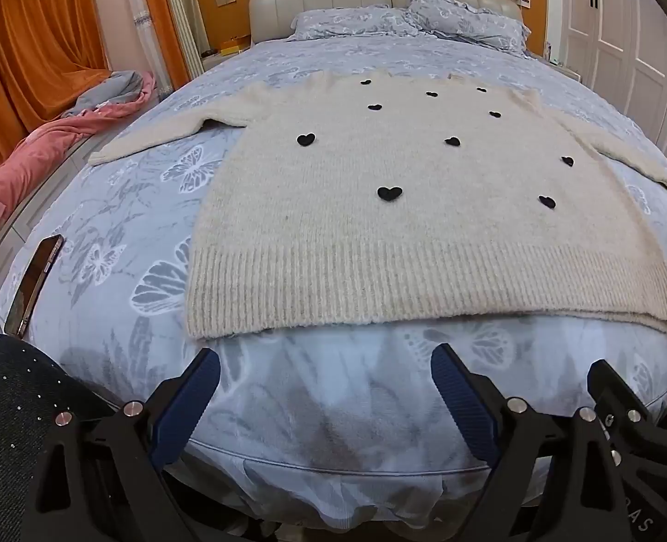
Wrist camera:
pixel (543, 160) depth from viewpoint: 248 mm
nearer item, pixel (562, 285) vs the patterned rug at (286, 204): not in the image
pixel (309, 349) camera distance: 161 mm
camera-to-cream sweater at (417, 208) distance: 211 mm
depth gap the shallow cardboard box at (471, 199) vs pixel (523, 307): no shallow cardboard box visible
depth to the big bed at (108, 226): 263 mm
